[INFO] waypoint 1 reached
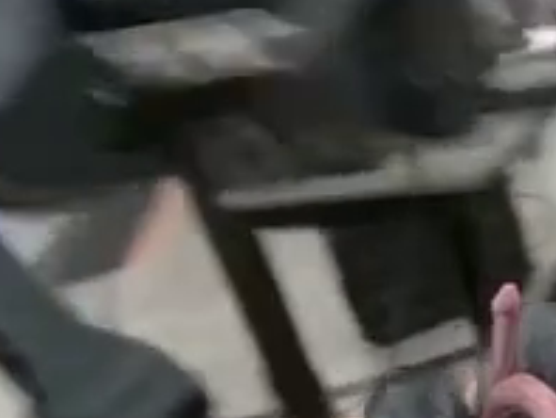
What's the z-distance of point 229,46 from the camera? 236mm.
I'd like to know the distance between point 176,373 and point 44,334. 68mm.
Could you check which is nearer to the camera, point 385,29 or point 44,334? Point 385,29.
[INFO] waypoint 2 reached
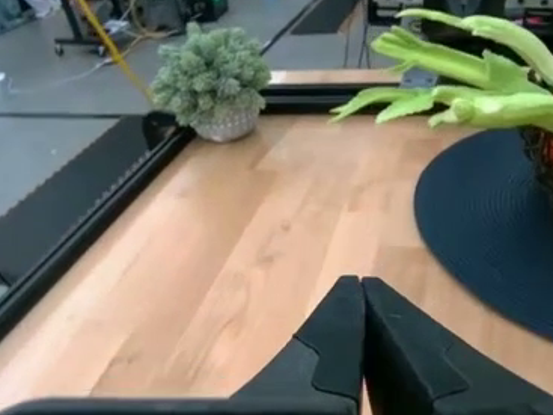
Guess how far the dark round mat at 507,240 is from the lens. 426mm.
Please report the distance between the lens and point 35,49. 4881mm.
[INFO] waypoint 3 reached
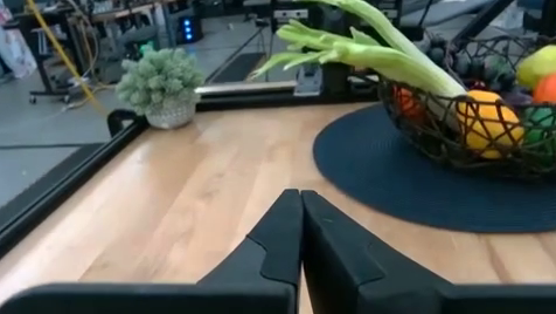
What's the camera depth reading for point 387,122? 613mm.
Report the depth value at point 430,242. 360mm.
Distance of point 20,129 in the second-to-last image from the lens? 3254mm.
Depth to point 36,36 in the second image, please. 5277mm.
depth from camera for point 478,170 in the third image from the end 873mm.
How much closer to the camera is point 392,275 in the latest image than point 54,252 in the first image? 4459mm.
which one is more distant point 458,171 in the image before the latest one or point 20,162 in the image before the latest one Point 20,162 in the image before the latest one.
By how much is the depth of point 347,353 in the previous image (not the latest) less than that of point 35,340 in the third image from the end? 410mm.
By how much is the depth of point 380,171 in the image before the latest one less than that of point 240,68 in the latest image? 3918mm.
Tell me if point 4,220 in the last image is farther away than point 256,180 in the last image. Yes.
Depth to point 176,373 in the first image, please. 497mm.
